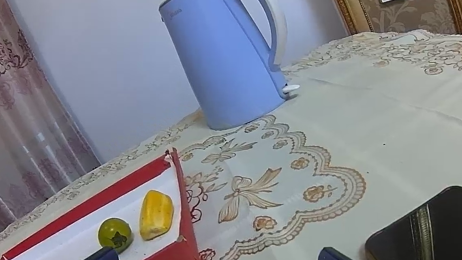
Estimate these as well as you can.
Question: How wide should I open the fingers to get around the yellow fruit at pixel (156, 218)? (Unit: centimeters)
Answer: 3.1 centimeters

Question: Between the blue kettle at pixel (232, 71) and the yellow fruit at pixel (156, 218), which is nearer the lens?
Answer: the yellow fruit

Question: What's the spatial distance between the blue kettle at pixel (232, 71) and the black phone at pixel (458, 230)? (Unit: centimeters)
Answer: 37.5 centimeters

